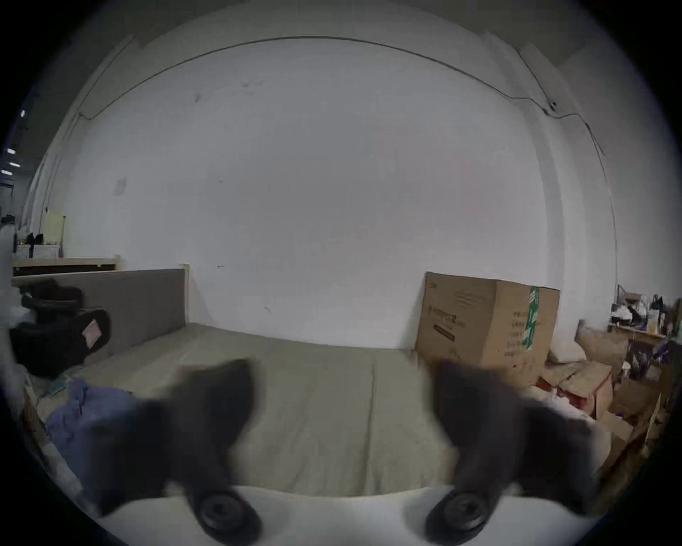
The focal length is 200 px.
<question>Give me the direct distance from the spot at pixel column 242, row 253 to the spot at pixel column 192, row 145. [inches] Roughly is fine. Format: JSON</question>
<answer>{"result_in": 39}</answer>
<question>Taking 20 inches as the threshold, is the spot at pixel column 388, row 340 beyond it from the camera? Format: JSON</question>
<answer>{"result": true}</answer>
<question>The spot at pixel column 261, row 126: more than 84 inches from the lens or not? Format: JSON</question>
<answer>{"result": false}</answer>
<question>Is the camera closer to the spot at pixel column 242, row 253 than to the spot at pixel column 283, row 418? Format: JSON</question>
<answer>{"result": false}</answer>
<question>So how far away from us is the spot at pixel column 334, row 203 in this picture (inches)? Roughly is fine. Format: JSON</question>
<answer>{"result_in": 44}</answer>
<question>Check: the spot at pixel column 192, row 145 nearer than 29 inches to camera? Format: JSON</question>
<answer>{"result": false}</answer>
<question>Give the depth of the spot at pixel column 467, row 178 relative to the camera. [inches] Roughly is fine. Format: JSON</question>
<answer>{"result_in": 45}</answer>
